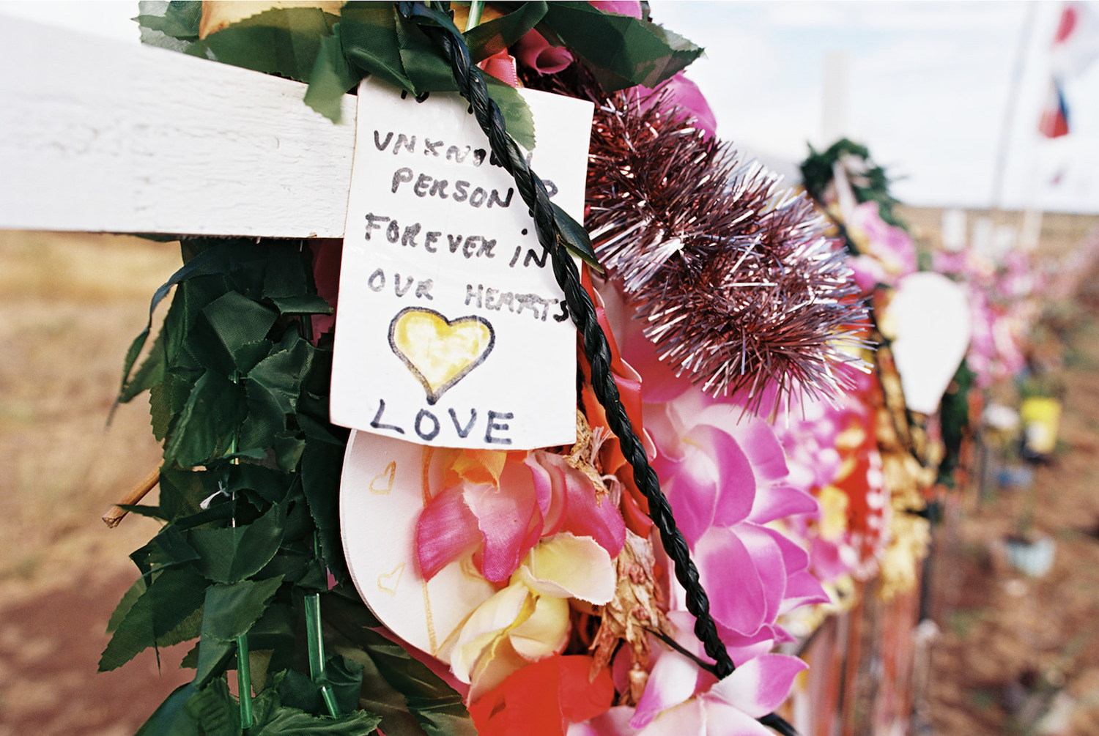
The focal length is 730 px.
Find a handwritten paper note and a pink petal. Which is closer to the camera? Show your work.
Handwritten paper note: at (453, 279), depth ≈ 24.0 cm
Pink petal: at (708, 482), depth ≈ 30.6 cm
Depths: 24.0 < 30.6
Closer to the camera: handwritten paper note
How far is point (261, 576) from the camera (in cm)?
24.1
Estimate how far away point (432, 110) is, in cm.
23.9
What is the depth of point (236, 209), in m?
0.21
